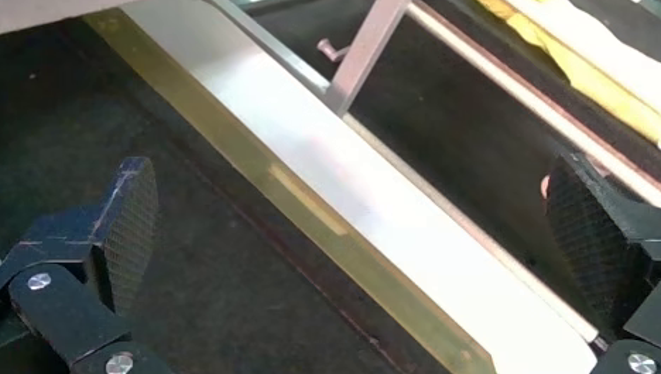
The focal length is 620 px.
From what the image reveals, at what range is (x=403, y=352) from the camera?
0.418m

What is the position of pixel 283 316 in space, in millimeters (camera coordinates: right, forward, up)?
(-31, 405, -84)

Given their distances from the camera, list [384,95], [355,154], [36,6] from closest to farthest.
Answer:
[36,6]
[355,154]
[384,95]

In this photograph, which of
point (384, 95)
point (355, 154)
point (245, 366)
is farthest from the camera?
point (384, 95)

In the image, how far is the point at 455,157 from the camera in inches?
51.44

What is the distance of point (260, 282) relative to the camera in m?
0.411

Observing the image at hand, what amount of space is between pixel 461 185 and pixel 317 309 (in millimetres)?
886

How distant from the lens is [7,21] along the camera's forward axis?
0.244 m

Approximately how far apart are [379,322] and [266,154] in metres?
0.153

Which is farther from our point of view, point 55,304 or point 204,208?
point 204,208

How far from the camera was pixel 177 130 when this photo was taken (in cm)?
44.9

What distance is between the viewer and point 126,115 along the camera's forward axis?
1.450 ft

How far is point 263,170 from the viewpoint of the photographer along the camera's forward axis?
468 mm

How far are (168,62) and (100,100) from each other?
7.2 centimetres

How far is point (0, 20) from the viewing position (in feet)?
0.791

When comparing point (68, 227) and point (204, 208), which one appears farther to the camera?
point (204, 208)

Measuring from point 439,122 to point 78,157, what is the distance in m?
1.037

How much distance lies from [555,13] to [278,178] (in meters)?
0.619

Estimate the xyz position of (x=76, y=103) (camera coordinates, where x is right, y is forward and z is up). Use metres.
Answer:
(-0.179, 0.426, 0.059)

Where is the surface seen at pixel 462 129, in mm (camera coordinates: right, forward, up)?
(295, 1385, 132)

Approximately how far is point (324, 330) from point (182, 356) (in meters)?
0.098

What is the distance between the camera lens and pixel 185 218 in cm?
41.3

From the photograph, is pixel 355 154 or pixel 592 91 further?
pixel 592 91
